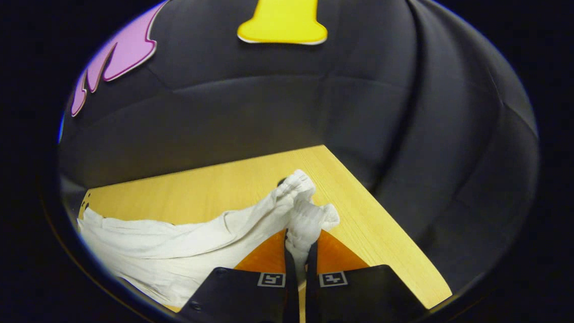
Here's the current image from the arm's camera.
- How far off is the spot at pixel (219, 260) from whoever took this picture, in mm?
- It's 176 millimeters away.
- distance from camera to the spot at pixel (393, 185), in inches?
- It's roughly 16.1 inches from the lens.
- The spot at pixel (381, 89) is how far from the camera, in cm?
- 31.4 centimeters from the camera.
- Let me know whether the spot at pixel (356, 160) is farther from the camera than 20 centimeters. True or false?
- true
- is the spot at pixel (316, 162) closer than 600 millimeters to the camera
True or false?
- true
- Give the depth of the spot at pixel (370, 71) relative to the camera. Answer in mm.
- Estimated at 271 millimeters.
